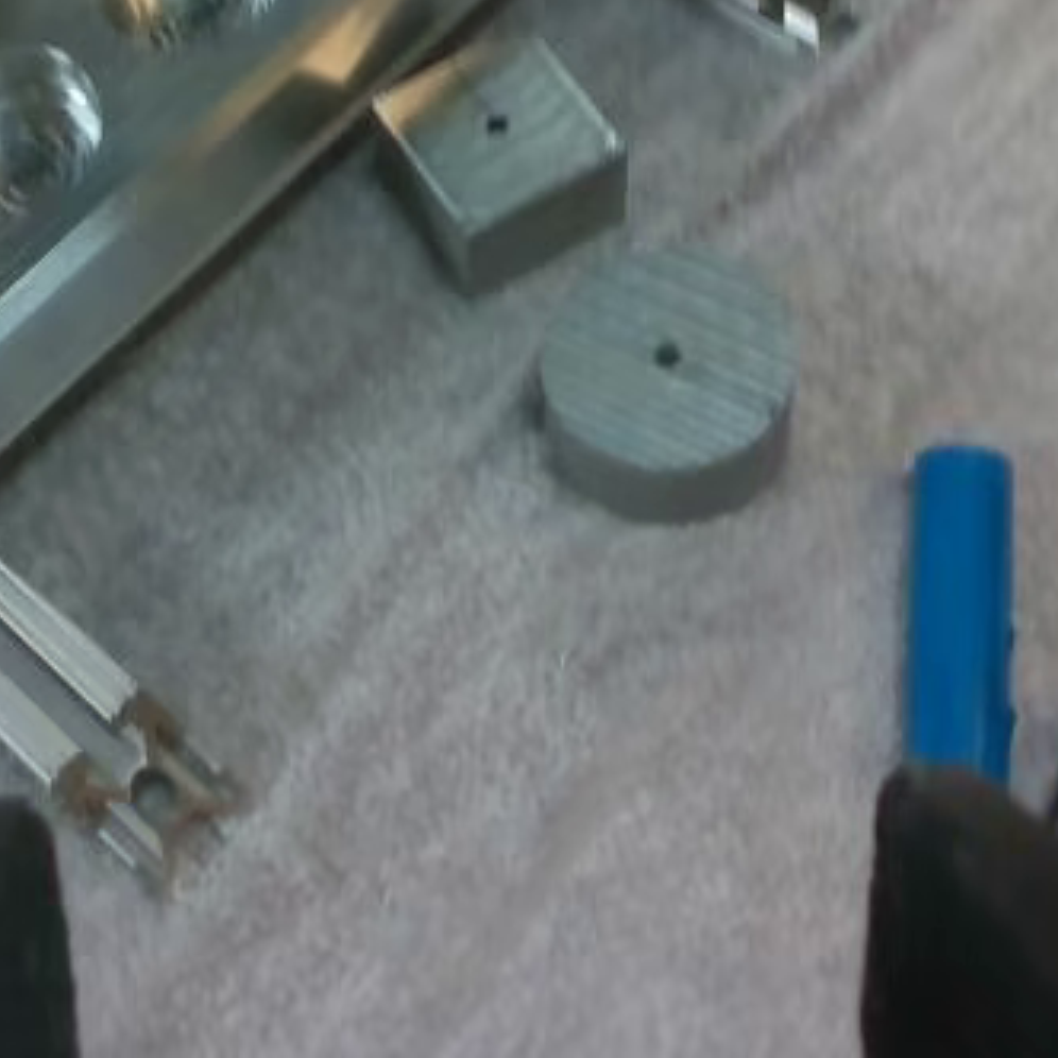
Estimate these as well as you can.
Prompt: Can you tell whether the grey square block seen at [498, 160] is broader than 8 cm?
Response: No

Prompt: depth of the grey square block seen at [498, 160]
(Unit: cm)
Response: 40 cm

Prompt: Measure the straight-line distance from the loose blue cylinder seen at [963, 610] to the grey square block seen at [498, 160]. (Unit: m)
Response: 0.13 m

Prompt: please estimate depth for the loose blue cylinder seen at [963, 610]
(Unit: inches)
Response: 14 in

